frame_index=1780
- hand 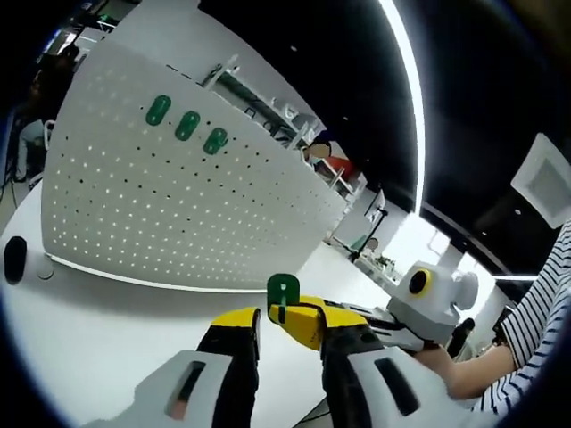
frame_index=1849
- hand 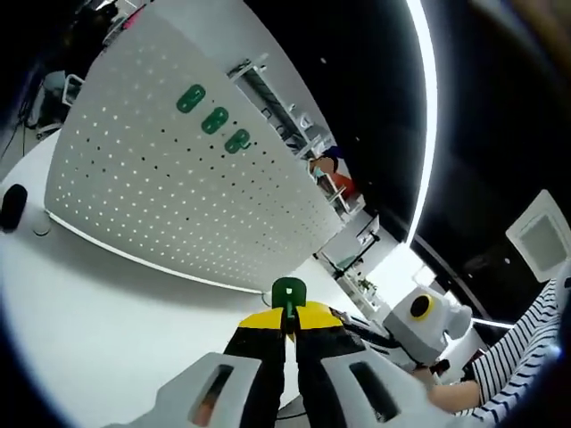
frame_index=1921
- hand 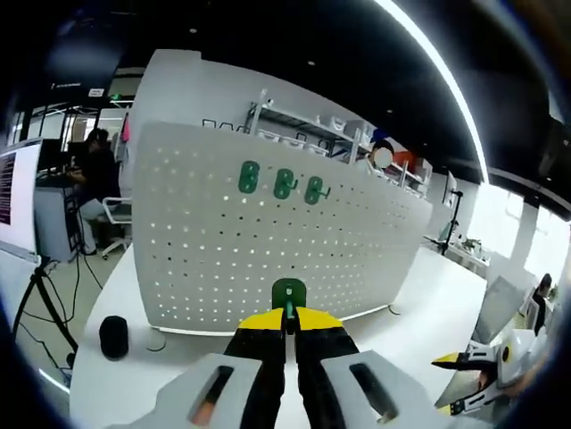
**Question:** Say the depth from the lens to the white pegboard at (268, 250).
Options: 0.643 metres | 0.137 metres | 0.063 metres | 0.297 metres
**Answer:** 0.297 metres

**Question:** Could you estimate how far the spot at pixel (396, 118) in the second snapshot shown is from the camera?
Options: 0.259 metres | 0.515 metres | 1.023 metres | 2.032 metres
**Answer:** 2.032 metres

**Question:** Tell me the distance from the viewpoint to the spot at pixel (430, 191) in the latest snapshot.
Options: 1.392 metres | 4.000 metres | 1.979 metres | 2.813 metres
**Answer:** 4.000 metres

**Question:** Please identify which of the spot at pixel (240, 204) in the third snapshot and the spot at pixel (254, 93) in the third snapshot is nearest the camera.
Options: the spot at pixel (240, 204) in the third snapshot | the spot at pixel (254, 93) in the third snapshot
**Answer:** the spot at pixel (240, 204) in the third snapshot

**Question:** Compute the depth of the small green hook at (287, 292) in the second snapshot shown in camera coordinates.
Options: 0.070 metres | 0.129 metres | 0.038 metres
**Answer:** 0.129 metres

